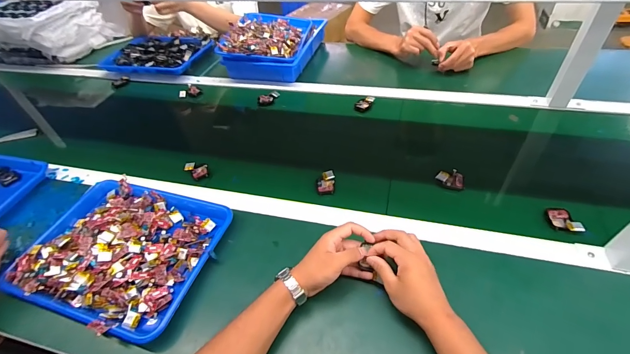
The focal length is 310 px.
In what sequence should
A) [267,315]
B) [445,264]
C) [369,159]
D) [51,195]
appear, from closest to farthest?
[267,315], [445,264], [51,195], [369,159]

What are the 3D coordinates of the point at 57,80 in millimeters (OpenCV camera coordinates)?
(-1006, -378, 1273)

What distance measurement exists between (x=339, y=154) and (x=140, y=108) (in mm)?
1170

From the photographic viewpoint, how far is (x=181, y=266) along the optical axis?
0.527m

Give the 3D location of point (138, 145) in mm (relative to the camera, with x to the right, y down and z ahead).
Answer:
(-1029, -184, 1880)

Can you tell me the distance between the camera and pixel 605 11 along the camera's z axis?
1.892 feet

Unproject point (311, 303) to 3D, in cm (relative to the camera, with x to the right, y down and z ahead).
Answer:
(-0.5, 19.3, 47.4)

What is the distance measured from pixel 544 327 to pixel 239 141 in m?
1.300

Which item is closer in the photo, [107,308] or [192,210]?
[107,308]

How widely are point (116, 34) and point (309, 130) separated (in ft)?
2.714

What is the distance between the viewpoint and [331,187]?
62.5cm

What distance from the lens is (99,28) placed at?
118.5 centimetres

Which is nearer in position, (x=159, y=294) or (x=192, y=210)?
(x=159, y=294)

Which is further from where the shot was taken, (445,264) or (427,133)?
(427,133)

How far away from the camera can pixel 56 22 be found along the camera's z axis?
105.6 cm

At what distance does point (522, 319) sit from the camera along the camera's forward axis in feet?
1.387

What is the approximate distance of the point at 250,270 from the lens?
0.538m

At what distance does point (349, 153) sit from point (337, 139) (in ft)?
0.268

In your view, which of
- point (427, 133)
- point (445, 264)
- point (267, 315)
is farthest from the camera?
point (427, 133)

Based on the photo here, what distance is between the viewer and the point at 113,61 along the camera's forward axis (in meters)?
1.064

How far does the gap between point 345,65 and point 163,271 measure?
805 mm

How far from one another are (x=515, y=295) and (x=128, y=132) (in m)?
1.888

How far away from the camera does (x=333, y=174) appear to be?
0.639 m
